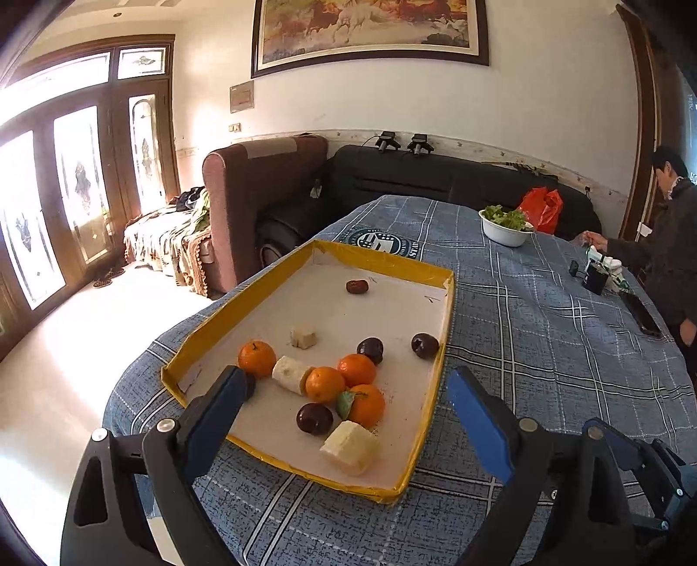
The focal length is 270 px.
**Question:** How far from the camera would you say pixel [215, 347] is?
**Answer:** Roughly 26.7 centimeters.

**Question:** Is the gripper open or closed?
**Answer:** The gripper is open.

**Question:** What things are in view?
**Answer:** Tray, orange fruits, dark round fruits, pale chunks, bowl of greens, red bag, phone, table, sofa, framed picture, doors, person, gripper

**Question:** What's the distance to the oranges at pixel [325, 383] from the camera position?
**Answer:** Roughly 21.4 centimeters.

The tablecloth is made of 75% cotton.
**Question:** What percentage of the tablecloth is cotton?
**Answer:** 75%

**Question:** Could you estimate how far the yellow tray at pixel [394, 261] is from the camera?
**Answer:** Roughly 39.8 centimeters.

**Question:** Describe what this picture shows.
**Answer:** A gripper is held over a table in a living room, facing a shallow yellow-edged tray of small orange fruits, dark round fruits and pale chunks, with a person standing at the right.

